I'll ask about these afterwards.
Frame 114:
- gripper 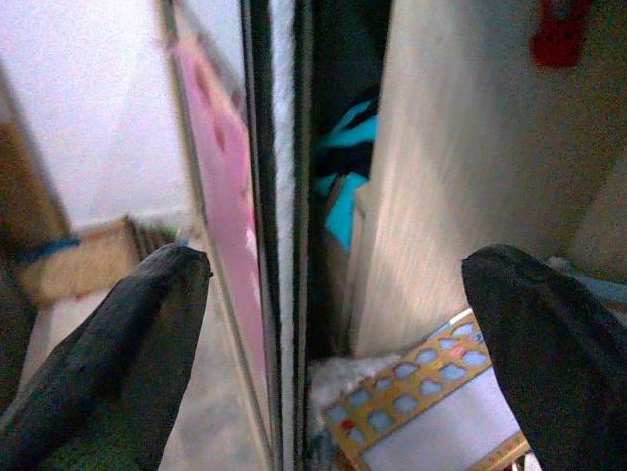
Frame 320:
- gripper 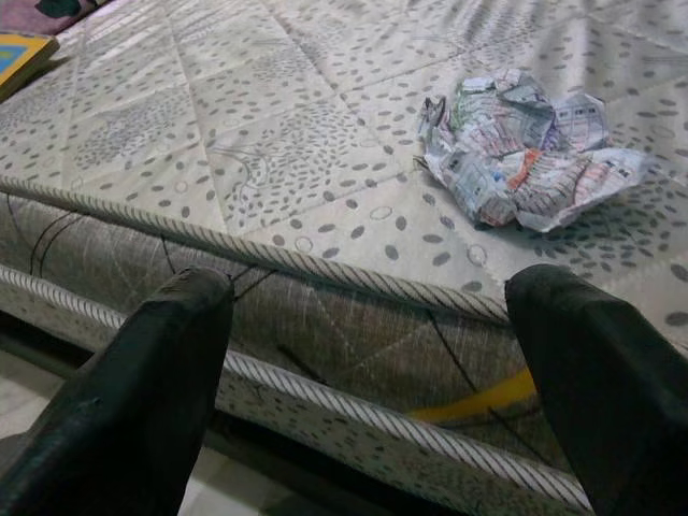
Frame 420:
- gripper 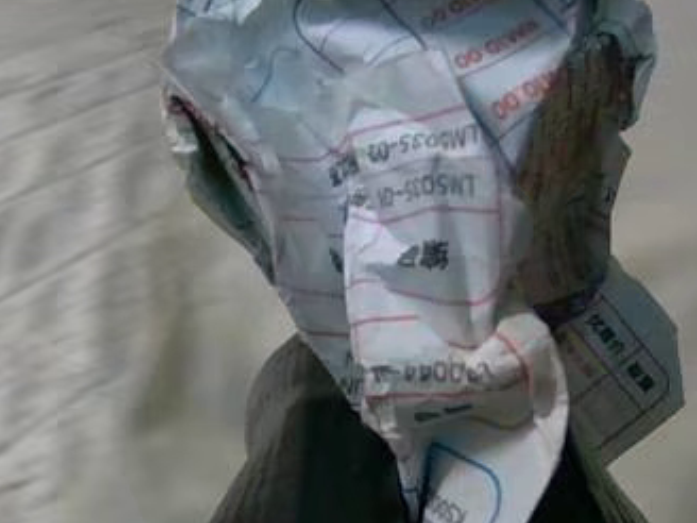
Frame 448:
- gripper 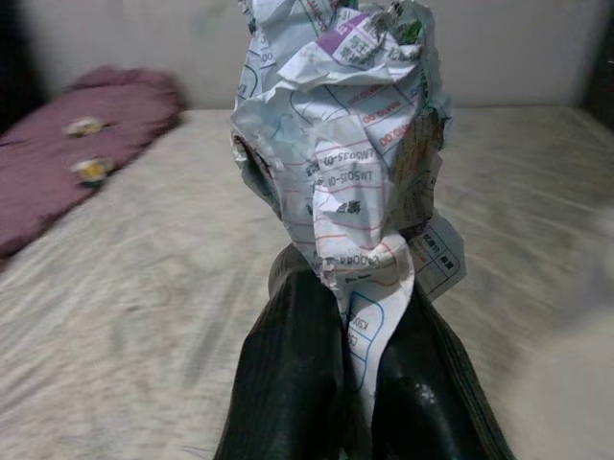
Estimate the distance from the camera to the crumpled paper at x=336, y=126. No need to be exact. 66 mm
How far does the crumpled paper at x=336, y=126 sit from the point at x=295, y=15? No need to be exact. 22 mm
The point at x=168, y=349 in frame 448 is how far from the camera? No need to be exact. 511 mm
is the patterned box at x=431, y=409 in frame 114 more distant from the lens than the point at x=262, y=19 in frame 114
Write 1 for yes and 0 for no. 1
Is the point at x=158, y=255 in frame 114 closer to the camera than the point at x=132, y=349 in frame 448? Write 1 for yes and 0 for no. 1
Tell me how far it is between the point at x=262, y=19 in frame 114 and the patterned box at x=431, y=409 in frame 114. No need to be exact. 470 mm
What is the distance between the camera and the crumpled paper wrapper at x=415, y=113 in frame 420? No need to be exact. 68 mm
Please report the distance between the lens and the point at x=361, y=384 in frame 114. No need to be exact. 565 mm
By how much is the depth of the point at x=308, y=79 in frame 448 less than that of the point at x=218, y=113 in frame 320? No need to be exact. 240 mm
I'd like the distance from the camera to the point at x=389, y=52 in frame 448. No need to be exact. 67 mm
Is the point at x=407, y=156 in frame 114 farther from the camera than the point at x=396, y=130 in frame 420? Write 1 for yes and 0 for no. 1
